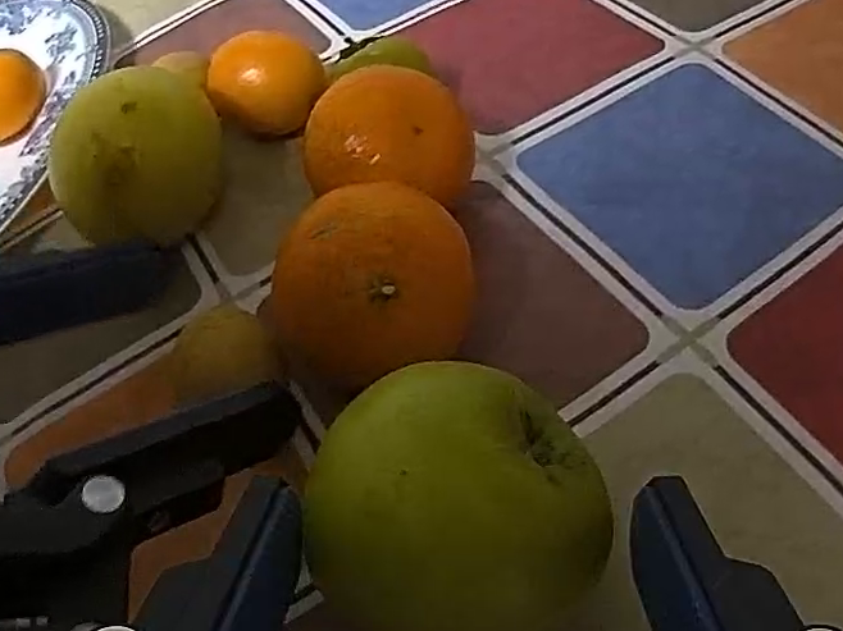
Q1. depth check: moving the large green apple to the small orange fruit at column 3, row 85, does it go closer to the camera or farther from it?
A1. farther

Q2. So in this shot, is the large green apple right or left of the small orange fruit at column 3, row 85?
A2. right

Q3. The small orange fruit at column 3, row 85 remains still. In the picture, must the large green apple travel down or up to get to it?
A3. up

